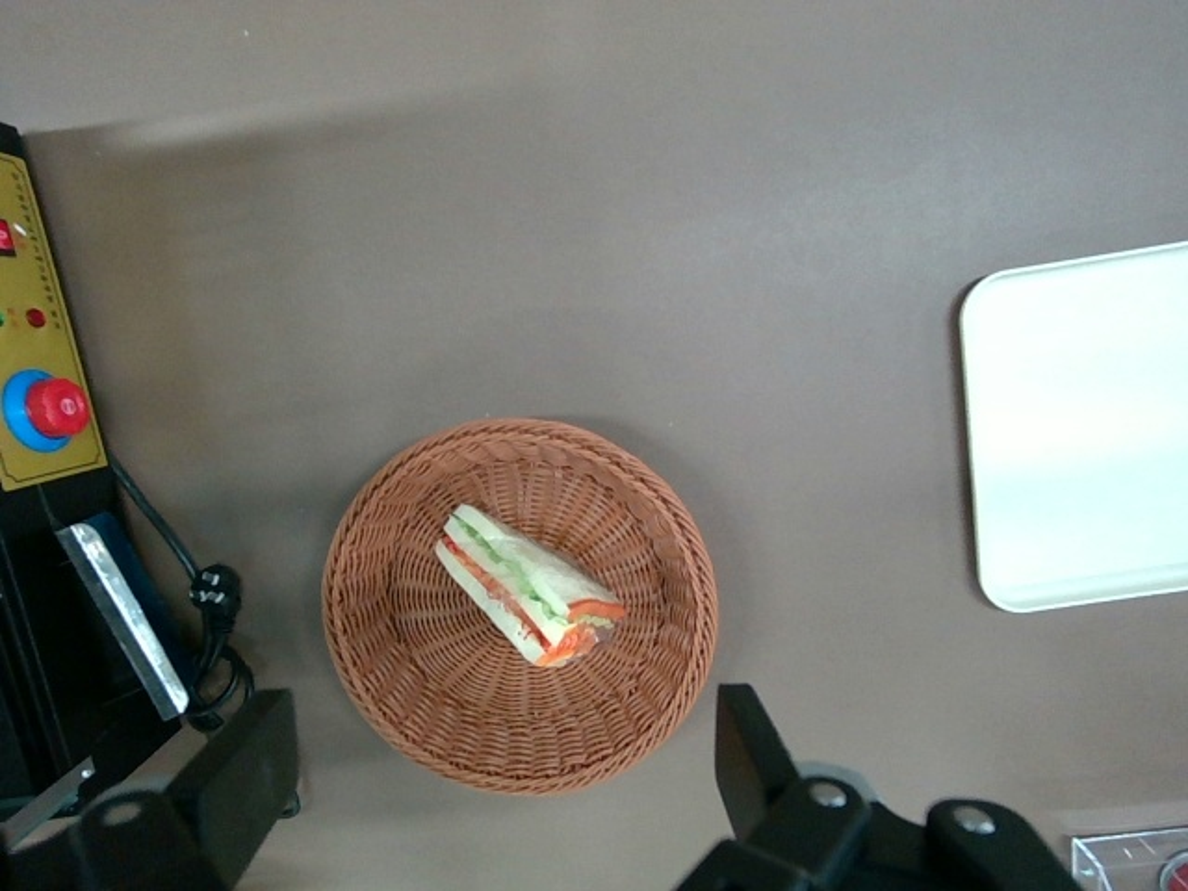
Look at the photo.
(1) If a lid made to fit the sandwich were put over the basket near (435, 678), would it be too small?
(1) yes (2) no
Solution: 1
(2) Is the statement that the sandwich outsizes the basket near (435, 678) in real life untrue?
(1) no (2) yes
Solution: 2
